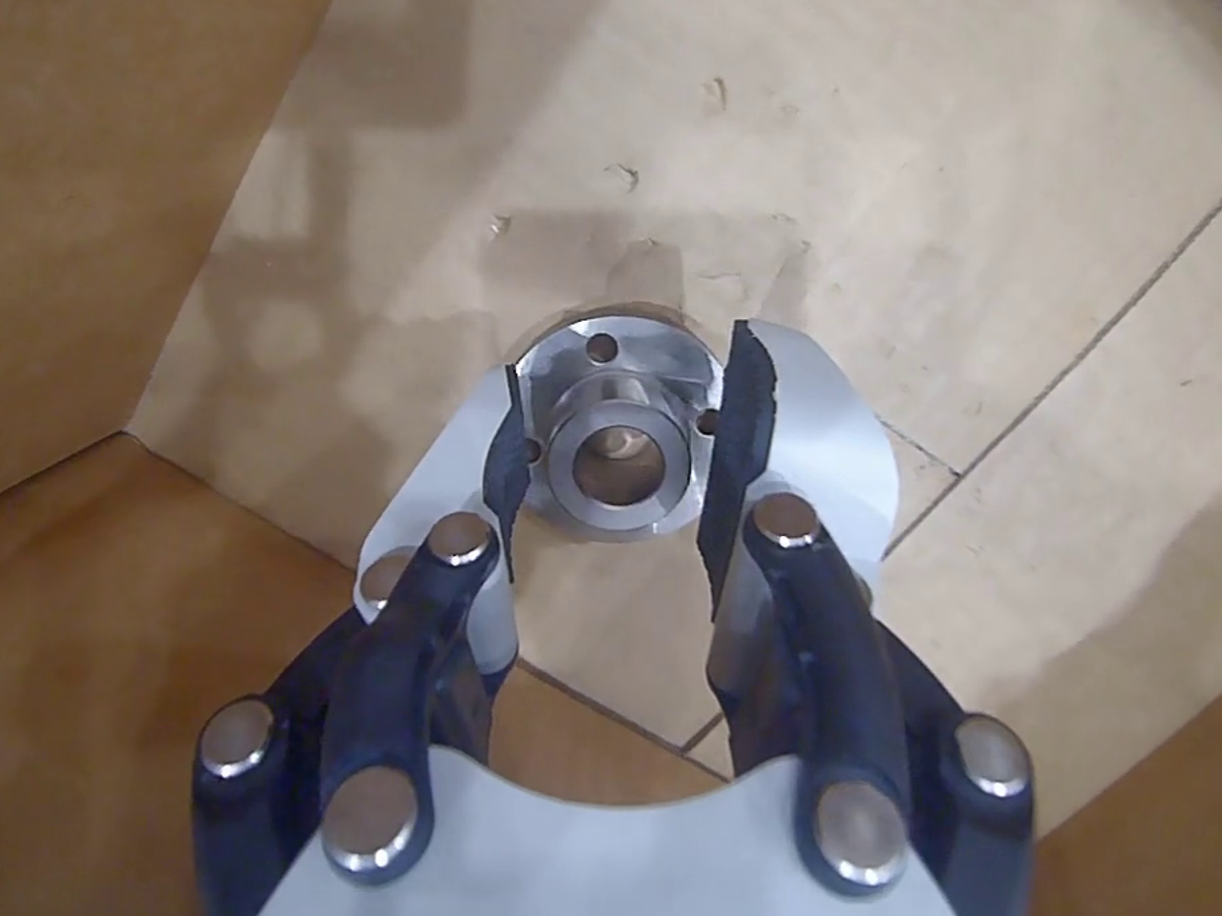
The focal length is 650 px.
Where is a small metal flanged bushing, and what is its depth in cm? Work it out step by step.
Pixel: (620, 398)
Opposite edges: (614, 312), (632, 538)
Apparent size = sqrt((632 - 614)^2 + (538 - 312)^2) = 227 px
Physical size: about 4.7 cm
Depth = focal length * physical size / apparent size = 650 * 4.7 / 227 = 13.5 cm
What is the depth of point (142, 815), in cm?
9.8
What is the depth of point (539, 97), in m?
0.133
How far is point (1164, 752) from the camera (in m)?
0.177
